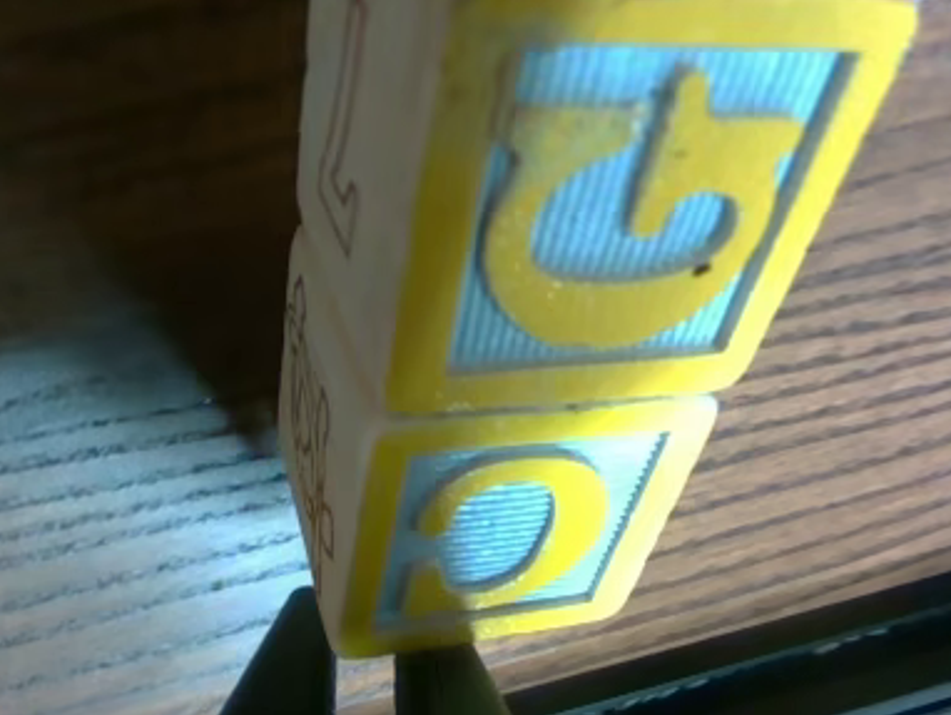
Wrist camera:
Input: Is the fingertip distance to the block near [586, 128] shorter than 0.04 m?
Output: No.
